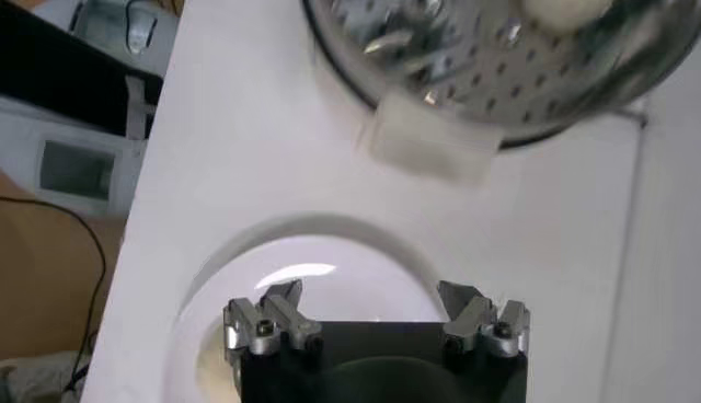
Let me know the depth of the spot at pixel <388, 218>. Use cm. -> 42.6 cm
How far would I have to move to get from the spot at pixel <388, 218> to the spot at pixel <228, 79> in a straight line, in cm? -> 25.0 cm
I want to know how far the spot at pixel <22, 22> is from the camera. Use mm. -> 624 mm
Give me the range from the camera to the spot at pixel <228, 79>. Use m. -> 0.422 m
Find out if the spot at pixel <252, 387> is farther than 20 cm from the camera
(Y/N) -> N
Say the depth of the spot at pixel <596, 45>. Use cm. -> 29.9 cm
